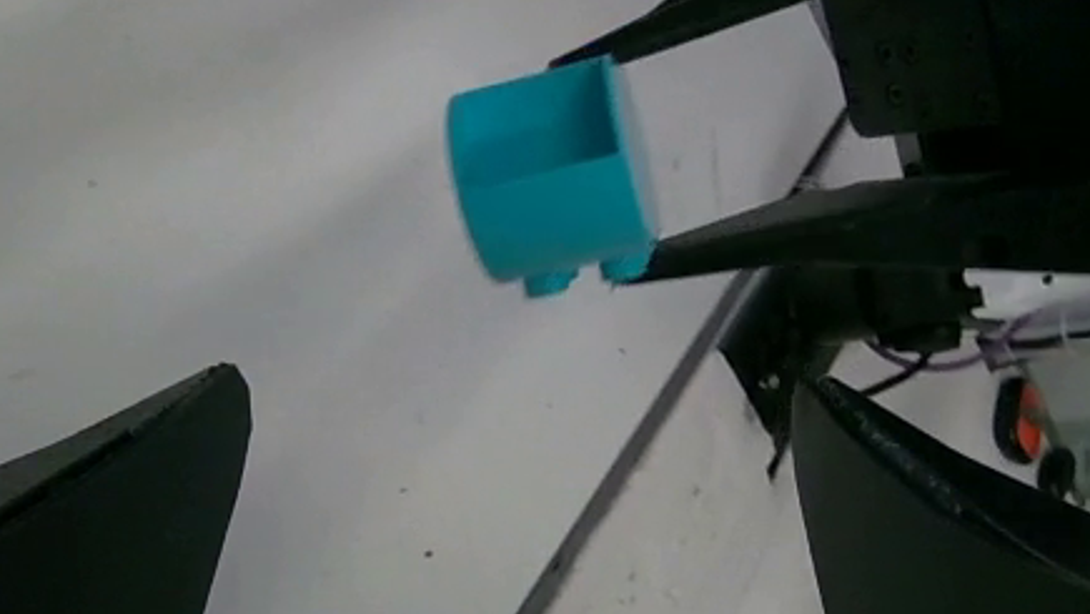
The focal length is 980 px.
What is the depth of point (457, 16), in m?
0.532
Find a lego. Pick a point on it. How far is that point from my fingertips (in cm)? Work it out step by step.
Where the fingertips would meet: pixel (516, 391), depth ≈ 14.9 cm
Lego: pixel (545, 149), depth ≈ 18.0 cm
Ahead = object depth - fingertip depth = 18.0 - 14.9 = 3.1 cm
Right of the fingertips ≈ 0.4 cm
Down from the fingertips ≈ -4.1 cm
Distance = √(ahead² + right² + down²) = √(3.1² + 0.4² + (-4.1)²) = 5.2 cm
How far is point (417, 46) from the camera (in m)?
0.507
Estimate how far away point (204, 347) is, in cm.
39.7
